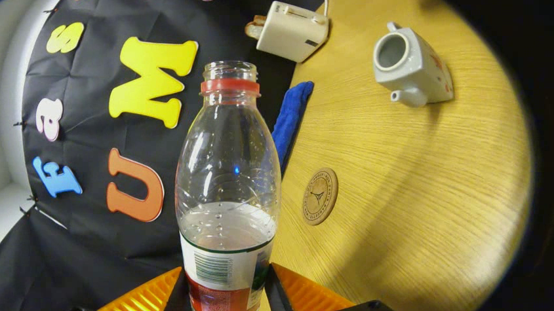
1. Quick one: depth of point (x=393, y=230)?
about 16.9 centimetres
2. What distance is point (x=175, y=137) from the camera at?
about 65.5 centimetres
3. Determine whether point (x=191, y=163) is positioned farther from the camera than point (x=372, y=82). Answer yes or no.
no
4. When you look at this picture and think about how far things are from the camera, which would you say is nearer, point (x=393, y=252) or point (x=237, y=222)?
point (x=237, y=222)
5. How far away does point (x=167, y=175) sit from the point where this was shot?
about 65.7 centimetres
